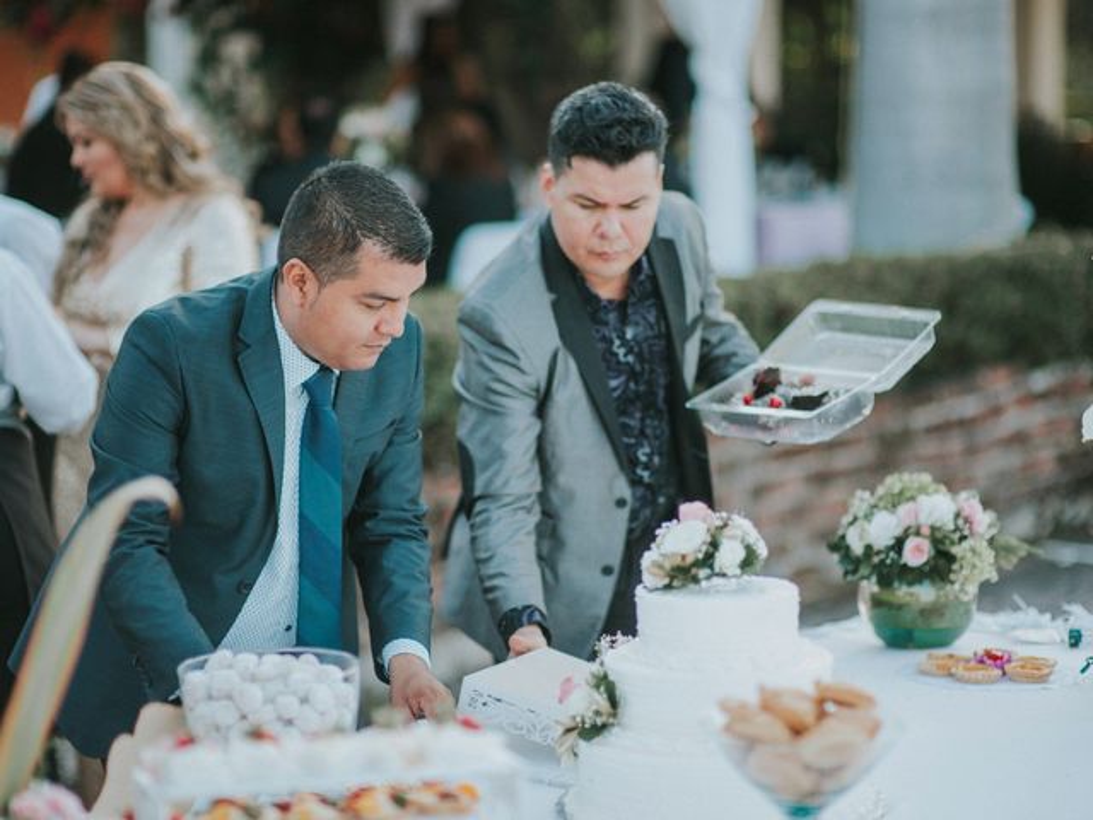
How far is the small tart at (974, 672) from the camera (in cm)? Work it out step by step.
Edges: (951, 672), (1002, 672)
Physical span ≈ 10.3 cm
Span in the image = 1002 - 951 = 51 px
Focal length ≈ 1820 px
Depth = focal length · physical span / span in the image = 1820 · 10.3 / 51 = 367.6 cm
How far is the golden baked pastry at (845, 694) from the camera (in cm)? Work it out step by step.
Edges: (815, 691), (876, 701)
Physical span ≈ 8.1 cm
Span in the image = √((876 - 815)² + (701 - 691)²) = 62 px
Depth = focal length · physical span / span in the image = 1820 · 8.1 / 62 = 237.8 cm
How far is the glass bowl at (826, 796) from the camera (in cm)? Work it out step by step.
Edges: (722, 746), (902, 728)
Physical span ≈ 22.3 cm
Span in the image = √((902 - 722)² + (746 - 728)²) = 181 px
Depth = focal length · physical span / span in the image = 1820 · 22.3 / 181 = 224.2 cm
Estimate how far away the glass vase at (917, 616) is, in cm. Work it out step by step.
Edges: (858, 609), (975, 611)
Physical span ≈ 24.8 cm
Span in the image = √((975 - 858)² + (611 - 609)²) = 117 px
Depth = focal length · physical span / span in the image = 1820 · 24.8 / 117 = 385.8 cm
